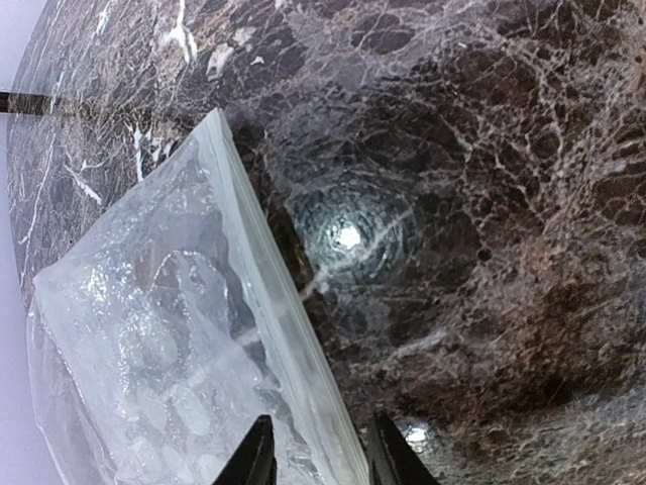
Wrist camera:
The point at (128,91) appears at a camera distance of 16 cm.
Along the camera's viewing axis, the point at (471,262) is 9 cm out.
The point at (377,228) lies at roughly 10 cm from the camera.
